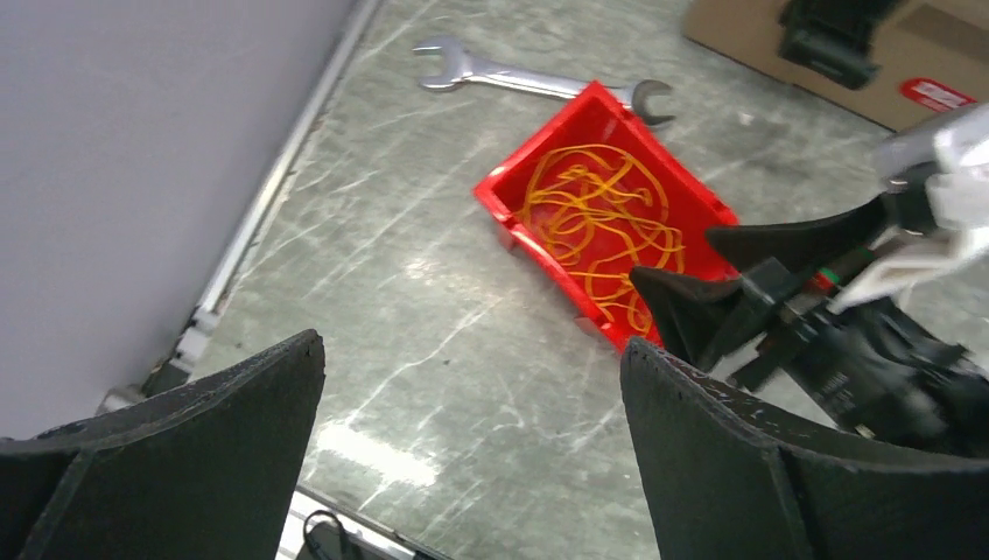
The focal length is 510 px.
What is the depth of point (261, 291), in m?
0.42
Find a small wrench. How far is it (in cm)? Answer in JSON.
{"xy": [468, 69], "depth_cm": 42.9}
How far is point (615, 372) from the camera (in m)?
0.41
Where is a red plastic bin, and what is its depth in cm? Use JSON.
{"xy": [612, 195], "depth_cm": 40.8}
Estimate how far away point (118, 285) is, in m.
0.36
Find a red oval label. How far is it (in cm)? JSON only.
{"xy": [921, 90], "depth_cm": 36.3}
